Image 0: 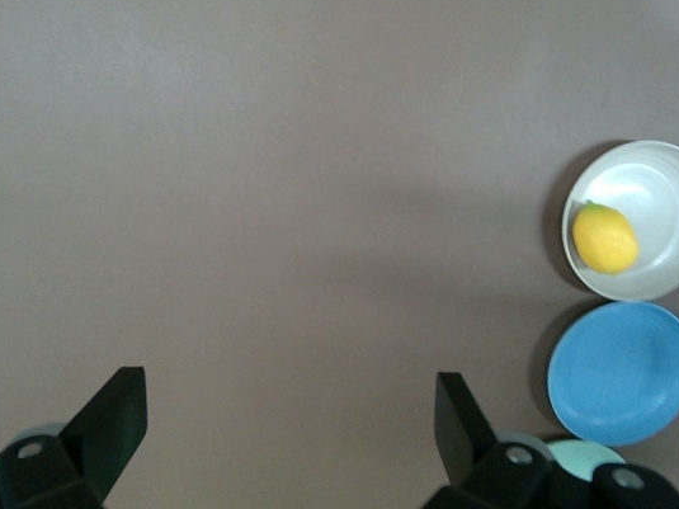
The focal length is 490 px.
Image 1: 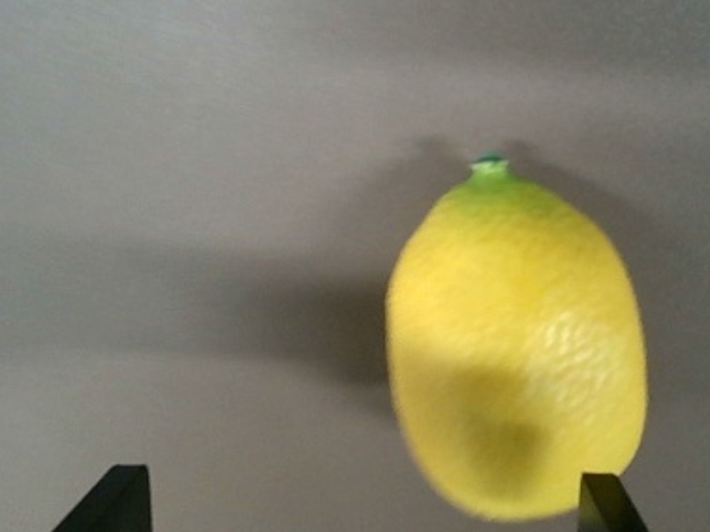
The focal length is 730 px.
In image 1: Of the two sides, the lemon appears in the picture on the right.
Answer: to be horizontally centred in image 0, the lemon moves left.
